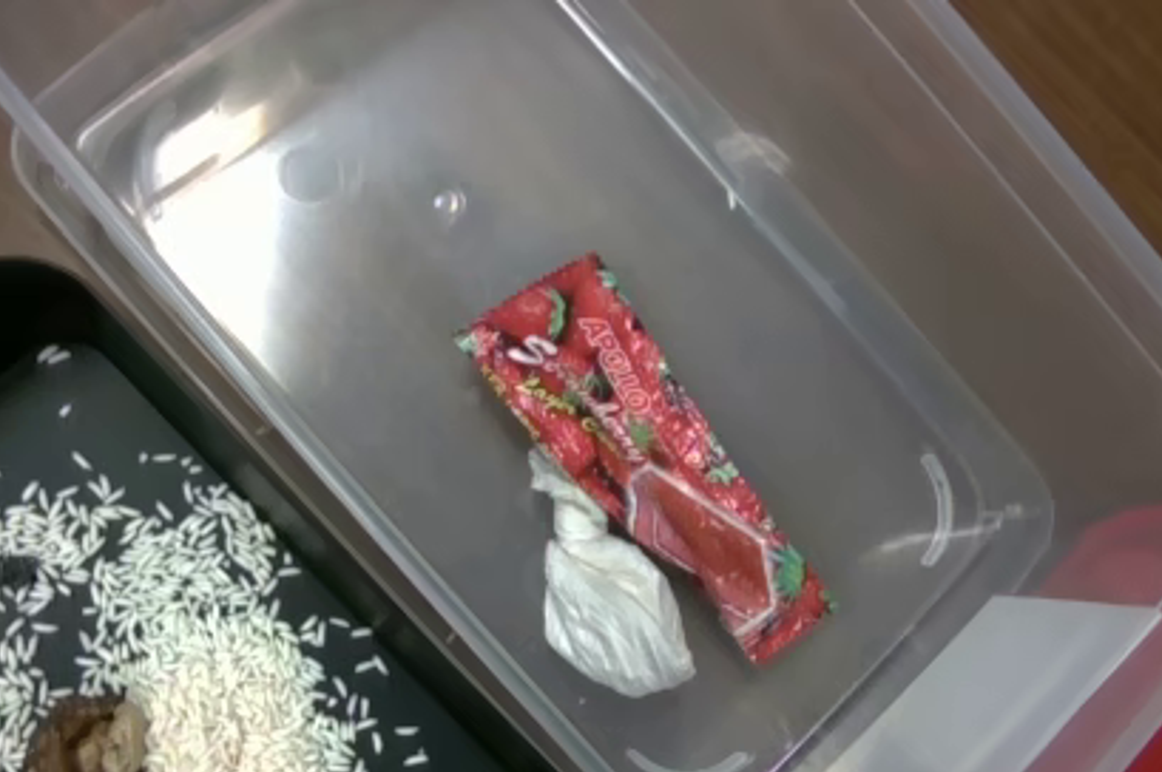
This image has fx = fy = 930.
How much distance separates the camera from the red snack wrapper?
It's 11.1 in away.
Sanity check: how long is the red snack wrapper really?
Best guess, 5.3 in.
